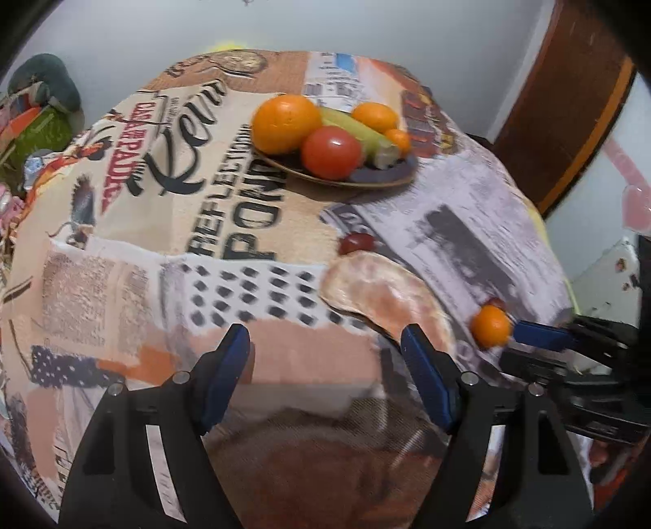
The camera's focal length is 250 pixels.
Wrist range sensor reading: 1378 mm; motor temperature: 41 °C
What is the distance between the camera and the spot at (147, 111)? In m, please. It's about 0.259m away.
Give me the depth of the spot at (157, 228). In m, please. Approximately 0.174m.
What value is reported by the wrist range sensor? 1378 mm
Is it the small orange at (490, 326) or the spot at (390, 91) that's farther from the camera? It would be the spot at (390, 91).
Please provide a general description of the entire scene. A table covered with a newspaper-print cloth holds a dark plate of colourful produce, with a few more items lying on the cloth beside it. Black gripper jaws with blue pads extend from the bottom of the view, and another black mechanism is visible at the right. A pale wall and a brown wooden surface can be seen in the background.
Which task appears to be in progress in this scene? Possibly sorting or moving produce
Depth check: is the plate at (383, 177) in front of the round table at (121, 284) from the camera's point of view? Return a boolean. False
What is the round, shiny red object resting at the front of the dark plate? It appears to be a tomato.
